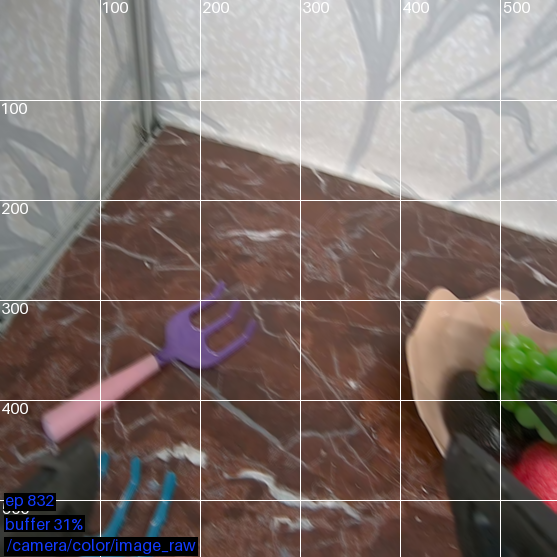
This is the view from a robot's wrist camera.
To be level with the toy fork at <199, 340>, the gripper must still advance 0.243 meters.
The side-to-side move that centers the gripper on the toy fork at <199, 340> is 0.073 meters to the left.
